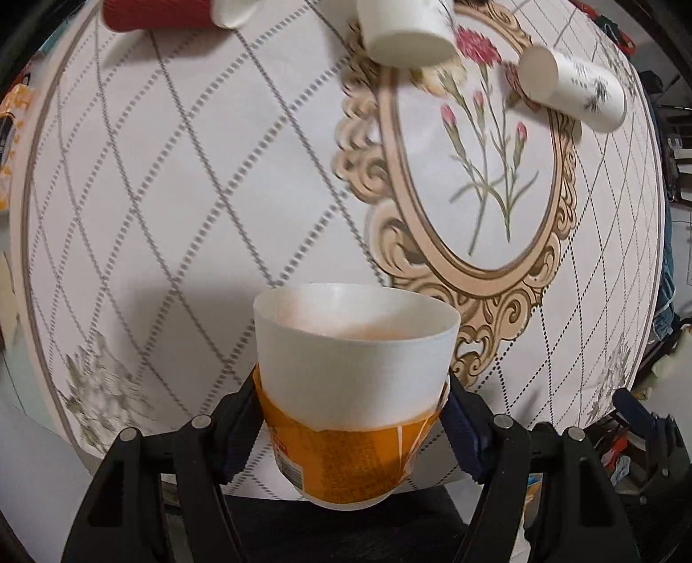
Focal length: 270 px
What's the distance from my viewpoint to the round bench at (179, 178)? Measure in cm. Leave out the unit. 14.1
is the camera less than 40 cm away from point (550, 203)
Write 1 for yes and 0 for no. 1
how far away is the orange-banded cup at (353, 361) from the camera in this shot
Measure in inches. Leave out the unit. 2.6
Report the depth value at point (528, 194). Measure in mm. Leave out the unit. 171
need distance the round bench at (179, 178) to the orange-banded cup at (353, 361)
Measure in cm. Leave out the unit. 15.5
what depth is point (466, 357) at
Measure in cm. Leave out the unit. 18.8
